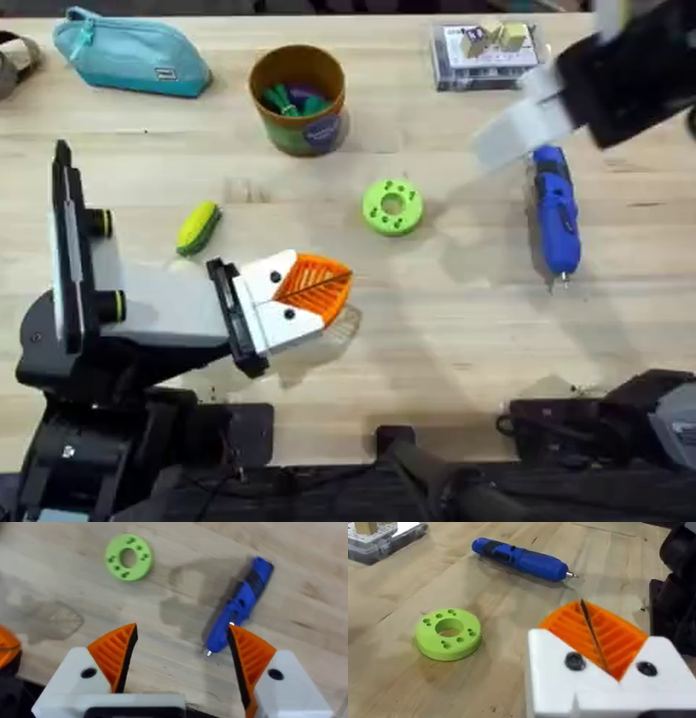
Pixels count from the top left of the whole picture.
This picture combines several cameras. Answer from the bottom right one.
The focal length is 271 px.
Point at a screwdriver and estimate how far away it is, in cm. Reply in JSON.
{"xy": [519, 559], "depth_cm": 52.9}
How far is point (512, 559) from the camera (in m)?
0.535
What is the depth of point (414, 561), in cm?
54.6
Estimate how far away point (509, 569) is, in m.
0.557
